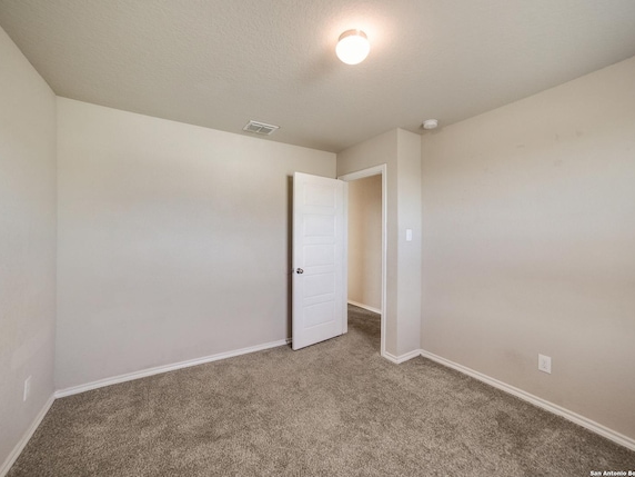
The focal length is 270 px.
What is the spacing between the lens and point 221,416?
2.07 metres

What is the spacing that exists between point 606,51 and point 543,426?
2.52 m

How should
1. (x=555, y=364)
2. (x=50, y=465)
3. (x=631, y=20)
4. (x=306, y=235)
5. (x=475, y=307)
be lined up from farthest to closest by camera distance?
(x=306, y=235) → (x=475, y=307) → (x=555, y=364) → (x=50, y=465) → (x=631, y=20)

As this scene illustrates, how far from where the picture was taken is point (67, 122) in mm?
2401

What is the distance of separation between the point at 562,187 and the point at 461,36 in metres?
1.36

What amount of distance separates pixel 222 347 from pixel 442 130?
334 cm

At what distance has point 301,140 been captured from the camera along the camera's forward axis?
3.32 m

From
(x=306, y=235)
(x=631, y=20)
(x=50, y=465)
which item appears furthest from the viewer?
(x=306, y=235)

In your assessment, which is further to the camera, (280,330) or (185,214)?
(280,330)

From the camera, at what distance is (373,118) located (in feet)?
8.70

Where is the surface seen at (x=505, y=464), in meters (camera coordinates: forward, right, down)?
(1.56, 1.12, 1.34)

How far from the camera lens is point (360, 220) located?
5.14m

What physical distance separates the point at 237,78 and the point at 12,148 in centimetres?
143

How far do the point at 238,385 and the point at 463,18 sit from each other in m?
3.10

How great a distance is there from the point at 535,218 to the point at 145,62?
3102mm

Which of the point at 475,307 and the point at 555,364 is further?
the point at 475,307

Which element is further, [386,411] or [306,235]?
[306,235]

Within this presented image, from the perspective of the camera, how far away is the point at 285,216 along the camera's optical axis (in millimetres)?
3425

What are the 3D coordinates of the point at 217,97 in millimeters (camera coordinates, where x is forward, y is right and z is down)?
(2315, -826, -1172)

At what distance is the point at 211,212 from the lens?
9.80 feet

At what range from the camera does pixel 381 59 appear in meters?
1.77

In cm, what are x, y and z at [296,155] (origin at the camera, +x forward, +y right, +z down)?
(351, -25, -106)

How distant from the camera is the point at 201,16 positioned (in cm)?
149
